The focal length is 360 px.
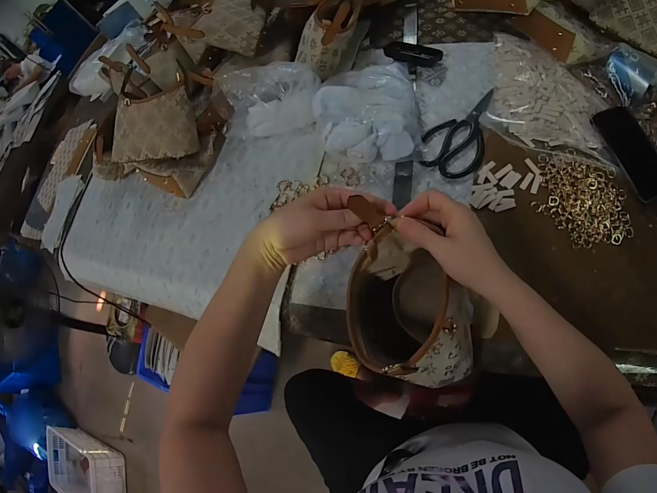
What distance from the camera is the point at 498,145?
0.49 m

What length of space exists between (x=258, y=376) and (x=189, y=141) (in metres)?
0.97

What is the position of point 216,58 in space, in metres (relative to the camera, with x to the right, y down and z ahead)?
(-0.272, -0.444, 0.748)

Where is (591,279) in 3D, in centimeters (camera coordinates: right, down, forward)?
(34.3, 4.2, 38.2)

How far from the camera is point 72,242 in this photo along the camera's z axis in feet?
2.91

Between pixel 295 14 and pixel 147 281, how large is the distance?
661 millimetres

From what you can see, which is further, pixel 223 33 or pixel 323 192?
pixel 223 33

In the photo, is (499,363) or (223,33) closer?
(499,363)

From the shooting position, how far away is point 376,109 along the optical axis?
52.3 centimetres

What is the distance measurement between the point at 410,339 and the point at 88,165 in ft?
3.93

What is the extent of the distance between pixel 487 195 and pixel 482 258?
0.19 meters

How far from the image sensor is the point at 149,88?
727 millimetres

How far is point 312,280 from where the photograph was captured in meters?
0.54

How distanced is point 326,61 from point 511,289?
1.764 feet

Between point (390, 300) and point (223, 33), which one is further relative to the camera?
point (223, 33)

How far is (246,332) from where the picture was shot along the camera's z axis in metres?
0.36

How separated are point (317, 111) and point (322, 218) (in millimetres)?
273

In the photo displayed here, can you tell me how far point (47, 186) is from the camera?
116.5cm

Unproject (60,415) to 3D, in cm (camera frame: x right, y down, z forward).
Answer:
(-181.8, 109.0, 172.6)

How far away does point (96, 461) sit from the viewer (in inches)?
51.44

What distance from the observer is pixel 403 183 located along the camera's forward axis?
542mm
